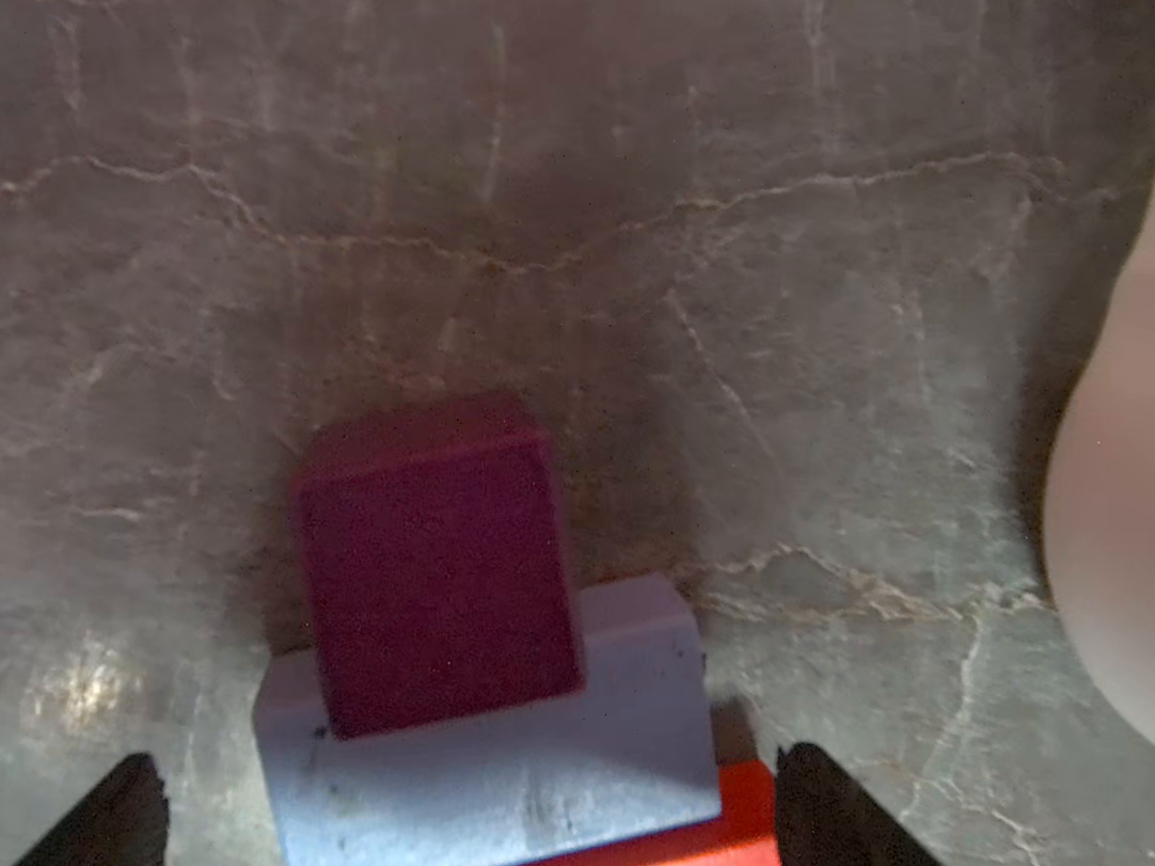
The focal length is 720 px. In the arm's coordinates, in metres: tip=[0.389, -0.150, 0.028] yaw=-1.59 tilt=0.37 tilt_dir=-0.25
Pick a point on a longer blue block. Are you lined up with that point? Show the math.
Longer blue block: at (440, 802)
Where the gripper would land: (471, 779)
Error right in the picture ≈ -0.004 m
Error up in the picture ≈ -0.003 m
Picture right, in the arm's axes = (cos(yaw), sin(yaw)) = (cos(-1.59), sin(-1.59)) = (-0.019, -1.000)
Picture up, in the arm's axes = (-sin(yaw), cos(yaw)) = (1.000, -0.019)
Move = error right × picture right + error up × picture up = -0.004 × (-0.019, -1.000) + (-0.003) × (1.000, -0.019) = (-0.003, 0.004) m
New position = tip + move = (0.389, -0.150) + (-0.003, 0.004) = (0.386, -0.146) m
Length of the move = √((-0.003)² + 0.004²) = 0.005 m
Lined up (within 0.02 m)? 0.005 < 0.02, so yes
